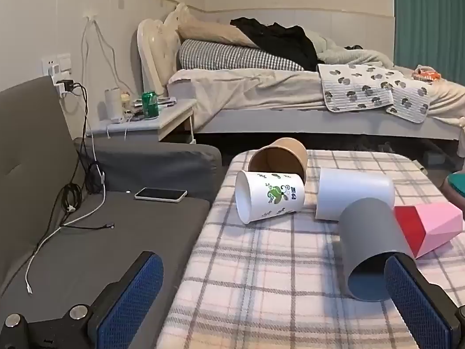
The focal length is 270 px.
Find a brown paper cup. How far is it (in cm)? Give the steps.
Location: (278, 155)
Endpoints: (255, 151), (307, 161)
Size in pixels = sqrt((307 - 255)^2 + (161 - 151)^2) = 53 px
Real size ≈ 7.8 cm
Depth = focal length * real size / size in pixels = 270 * 7.8 / 53 = 39.7 cm
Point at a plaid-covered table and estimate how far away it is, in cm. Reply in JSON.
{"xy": [274, 317], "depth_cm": 23.2}
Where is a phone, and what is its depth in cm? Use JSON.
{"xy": [160, 194], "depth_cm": 80.8}
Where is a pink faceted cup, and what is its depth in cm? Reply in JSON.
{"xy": [437, 224], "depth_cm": 26.6}
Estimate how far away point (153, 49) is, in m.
1.331
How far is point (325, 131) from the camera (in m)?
1.504
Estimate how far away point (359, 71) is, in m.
1.466
